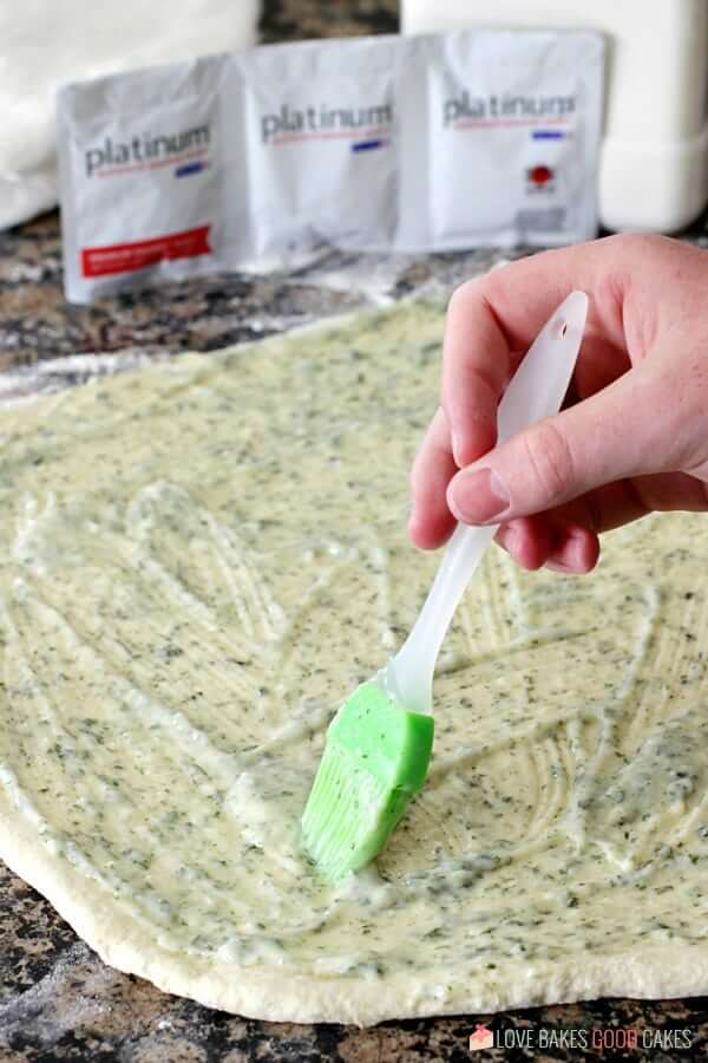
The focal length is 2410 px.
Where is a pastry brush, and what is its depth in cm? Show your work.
Pixel: (406, 684)
Endpoints: (326, 873), (581, 292)
Apparent size = √((581 − 326)² + (873 − 292)²) = 634 px
Actual size ≈ 17.0 cm
Depth = focal length × actual size ÷ apparent size = 2410 × 17.0 ÷ 634 = 64.6 cm
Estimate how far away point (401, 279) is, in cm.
97.3
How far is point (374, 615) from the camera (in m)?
0.752
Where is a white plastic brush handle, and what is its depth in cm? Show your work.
Pixel: (467, 540)
Endpoints: (400, 699), (581, 292)
Apparent size = √((581 − 400)² + (699 − 292)²) = 445 px
Actual size ≈ 12.0 cm
Depth = focal length × actual size ÷ apparent size = 2410 × 12.0 ÷ 445 = 65.0 cm
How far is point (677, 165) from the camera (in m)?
0.958
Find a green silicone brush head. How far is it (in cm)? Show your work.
Pixel: (364, 780)
Endpoints: (326, 876), (397, 702)
Apparent size = √((397 − 326)² + (876 − 702)²) = 188 px
Actual size ≈ 5.0 cm
Depth = focal length × actual size ÷ apparent size = 2410 × 5.0 ÷ 188 = 64.1 cm
